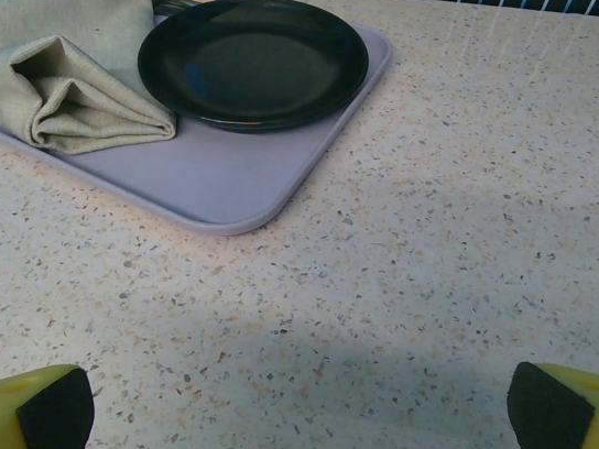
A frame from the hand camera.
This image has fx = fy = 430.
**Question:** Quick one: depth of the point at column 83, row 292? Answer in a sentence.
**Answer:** The distance between the lens and the point at column 83, row 292 is 19.3 cm.

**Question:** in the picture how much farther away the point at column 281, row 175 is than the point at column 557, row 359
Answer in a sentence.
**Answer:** The extra depth of the point at column 281, row 175 over the point at column 557, row 359 is 6.1 cm.

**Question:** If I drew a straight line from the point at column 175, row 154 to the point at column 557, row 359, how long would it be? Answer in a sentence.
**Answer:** The distance of the point at column 175, row 154 from the point at column 557, row 359 is about 21.4 cm.

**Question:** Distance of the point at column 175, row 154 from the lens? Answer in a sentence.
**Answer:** Relative to the camera, the point at column 175, row 154 sits at a depth of 24.8 cm.

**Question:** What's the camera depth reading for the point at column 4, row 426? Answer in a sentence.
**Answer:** The point at column 4, row 426 appears at a camera distance of 6.7 cm.

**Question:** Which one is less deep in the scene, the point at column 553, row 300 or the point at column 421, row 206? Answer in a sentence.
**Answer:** The nearer to the camera, of the point at column 553, row 300 and the point at column 421, row 206, is the point at column 553, row 300.

